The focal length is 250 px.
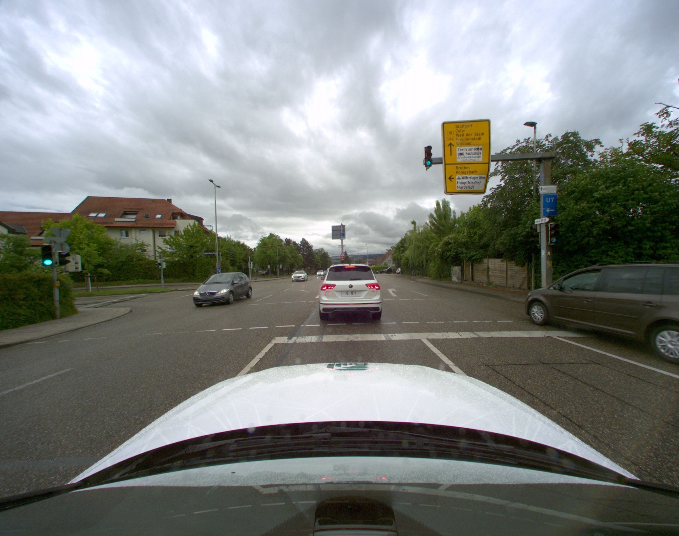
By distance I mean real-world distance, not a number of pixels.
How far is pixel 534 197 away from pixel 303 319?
1336 cm

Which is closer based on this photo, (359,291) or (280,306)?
(359,291)

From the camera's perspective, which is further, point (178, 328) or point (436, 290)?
point (436, 290)

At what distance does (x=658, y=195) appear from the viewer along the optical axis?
8.42 meters

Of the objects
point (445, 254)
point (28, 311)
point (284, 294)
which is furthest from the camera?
point (445, 254)

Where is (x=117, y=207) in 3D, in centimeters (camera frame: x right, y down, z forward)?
(-3759, -958, 4209)

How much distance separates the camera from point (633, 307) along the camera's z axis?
4554 mm

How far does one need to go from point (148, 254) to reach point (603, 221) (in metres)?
51.2

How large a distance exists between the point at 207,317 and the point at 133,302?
43.0 feet

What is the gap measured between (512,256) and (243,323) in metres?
15.4

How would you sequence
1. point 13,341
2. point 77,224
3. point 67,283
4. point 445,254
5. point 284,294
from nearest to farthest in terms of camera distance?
point 13,341 < point 67,283 < point 284,294 < point 445,254 < point 77,224

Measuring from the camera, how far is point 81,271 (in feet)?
46.1

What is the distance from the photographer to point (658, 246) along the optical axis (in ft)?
28.9

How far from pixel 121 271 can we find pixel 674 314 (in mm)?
46488

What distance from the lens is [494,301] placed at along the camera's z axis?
11.3 m

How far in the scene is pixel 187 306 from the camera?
12925 mm

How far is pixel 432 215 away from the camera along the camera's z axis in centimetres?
2512

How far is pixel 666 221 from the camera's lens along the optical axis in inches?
339

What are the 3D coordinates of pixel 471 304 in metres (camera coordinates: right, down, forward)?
(5.26, 1.54, 10.49)

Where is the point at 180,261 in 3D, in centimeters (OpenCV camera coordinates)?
(-2199, -62, 3408)

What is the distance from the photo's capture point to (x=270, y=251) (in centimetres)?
5897

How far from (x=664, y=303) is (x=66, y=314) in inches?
713

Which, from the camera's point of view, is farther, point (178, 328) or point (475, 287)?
point (475, 287)
